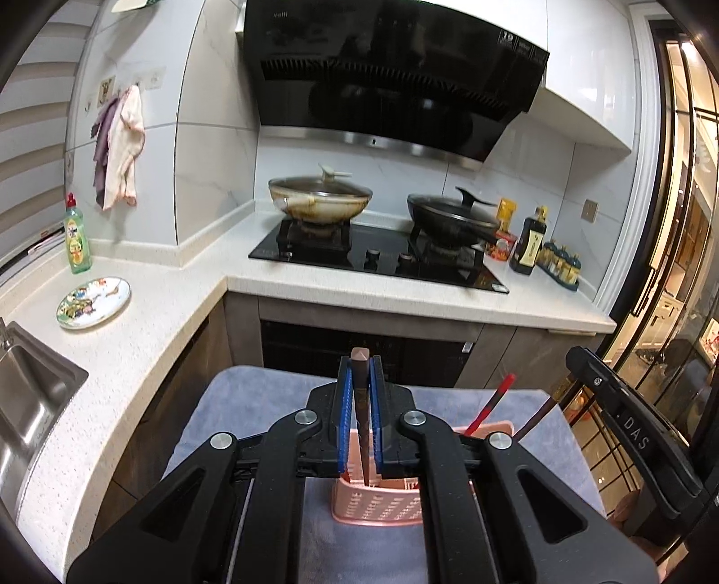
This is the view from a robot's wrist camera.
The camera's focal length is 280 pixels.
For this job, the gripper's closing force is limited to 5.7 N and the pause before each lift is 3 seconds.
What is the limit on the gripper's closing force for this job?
The gripper's closing force is limited to 5.7 N.
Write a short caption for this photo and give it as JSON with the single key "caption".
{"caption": "A gripper holds a brown stick above a pink basket in a kitchen"}
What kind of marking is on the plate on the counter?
The plate has a colourful printed design on a white background.
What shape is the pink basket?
Roughly rectangular
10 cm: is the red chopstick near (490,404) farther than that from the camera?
Yes.
